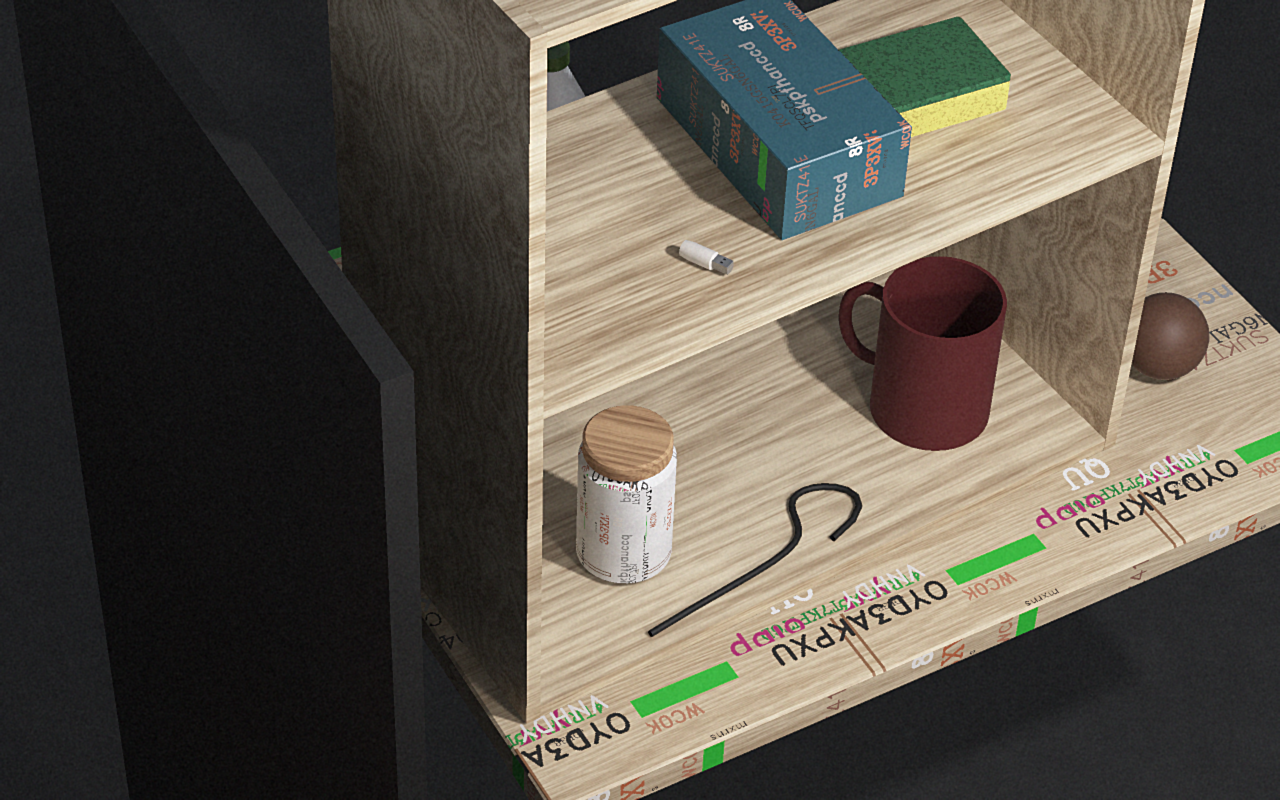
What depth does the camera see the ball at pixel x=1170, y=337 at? I'd say 2.26 m.
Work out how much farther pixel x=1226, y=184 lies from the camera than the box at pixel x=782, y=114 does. by 1.61 m
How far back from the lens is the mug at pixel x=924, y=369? Roughly 2.17 m.
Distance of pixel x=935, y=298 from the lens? Roughly 2.24 m.
